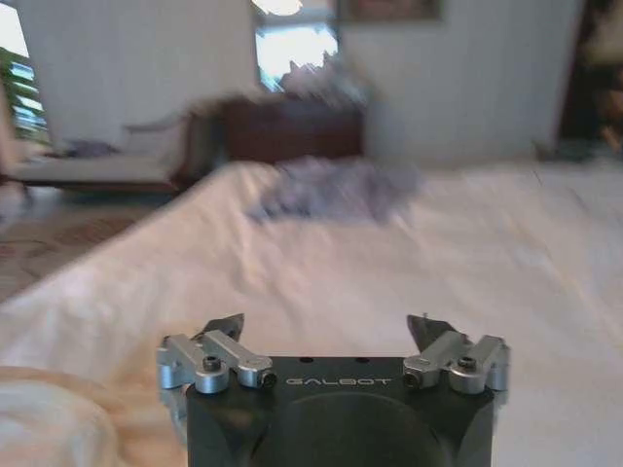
**Can you tell how far pixel [524, 241] is from the camera? Tell me briefly.**
Approximately 85.4 cm.

**Can you tell how far pixel [536, 449] is from the camera? Tell me briefly.**
Approximately 39.2 cm.

**Can you tell how far pixel [54, 115] is from the camera? Tell me briefly.**
Approximately 382.5 cm.

**Can you tell how far pixel [117, 157] is from the camera? Tell me briefly.**
Approximately 347.7 cm.

**Can you tell how far pixel [204, 291] is from the camera? Tell me briefly.**
Approximately 70.6 cm.

**Can you tell how far pixel [457, 76] is from the camera? Tell me briefly.**
Approximately 309.6 cm.

**Compute the depth of pixel [125, 364] in camera coordinates. Tell me briefly.**
Maybe 54.4 cm.

